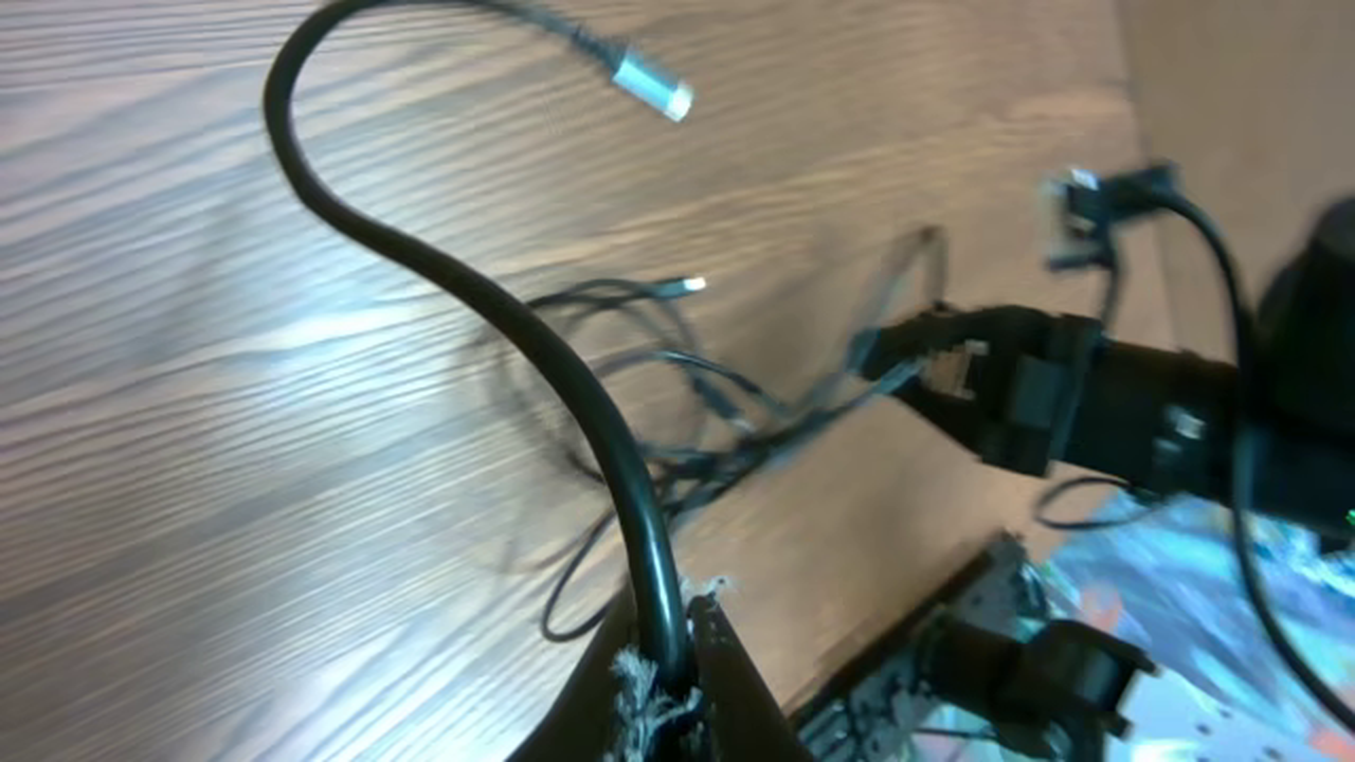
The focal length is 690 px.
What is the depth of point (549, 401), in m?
0.403
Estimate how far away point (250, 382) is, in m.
0.323
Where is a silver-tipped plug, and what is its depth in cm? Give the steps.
Pixel: (642, 77)
Edges: (619, 64), (688, 108)
Span in the image = sqrt((688 - 619)**2 + (108 - 64)**2) = 82 px
True span ~ 5.3 cm
Depth = focal length * true span / span in the image = 690 * 5.3 / 82 = 44.6 cm
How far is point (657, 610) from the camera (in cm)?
8.5
